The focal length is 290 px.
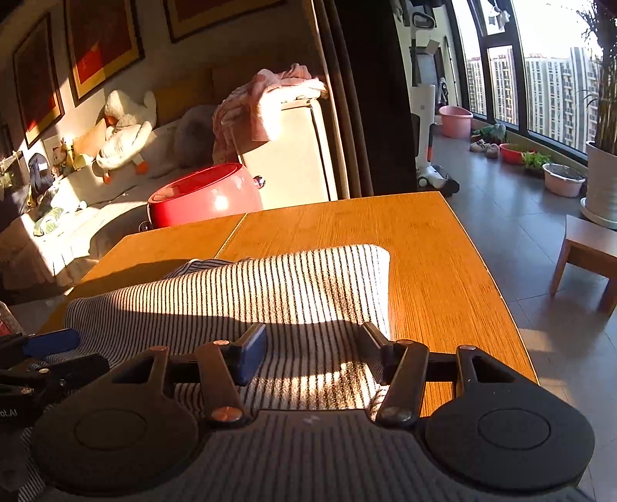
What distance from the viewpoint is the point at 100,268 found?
0.372m

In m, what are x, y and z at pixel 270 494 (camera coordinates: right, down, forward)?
(-0.007, 0.038, 0.036)

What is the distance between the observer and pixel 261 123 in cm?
65.8

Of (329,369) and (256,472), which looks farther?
(329,369)

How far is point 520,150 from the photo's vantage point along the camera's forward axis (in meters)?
1.818

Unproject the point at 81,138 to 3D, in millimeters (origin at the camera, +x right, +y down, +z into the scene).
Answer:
(-1657, -890, 1431)

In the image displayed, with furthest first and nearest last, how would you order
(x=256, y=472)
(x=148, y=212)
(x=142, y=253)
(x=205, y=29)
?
1. (x=205, y=29)
2. (x=148, y=212)
3. (x=142, y=253)
4. (x=256, y=472)

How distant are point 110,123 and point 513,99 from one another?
3413 mm

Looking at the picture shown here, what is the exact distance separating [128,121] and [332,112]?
1306 millimetres

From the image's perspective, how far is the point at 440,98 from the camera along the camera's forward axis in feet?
9.882

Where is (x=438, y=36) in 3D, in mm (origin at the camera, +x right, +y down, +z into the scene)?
(1603, -2841, 2526)

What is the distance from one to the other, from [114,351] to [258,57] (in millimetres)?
1555

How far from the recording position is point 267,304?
17.8cm

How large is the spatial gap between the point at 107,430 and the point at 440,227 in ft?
0.981

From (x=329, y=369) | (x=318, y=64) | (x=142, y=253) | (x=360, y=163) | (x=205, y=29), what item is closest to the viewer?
(x=329, y=369)

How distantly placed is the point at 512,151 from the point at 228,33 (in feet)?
7.228

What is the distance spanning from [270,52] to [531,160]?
1.910m

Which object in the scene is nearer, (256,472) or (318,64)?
(256,472)

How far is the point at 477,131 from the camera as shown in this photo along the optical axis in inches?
97.30

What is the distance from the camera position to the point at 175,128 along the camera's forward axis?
1254 millimetres

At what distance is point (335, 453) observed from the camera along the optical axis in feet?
0.147

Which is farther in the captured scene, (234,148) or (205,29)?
(205,29)

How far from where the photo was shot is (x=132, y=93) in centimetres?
132.5
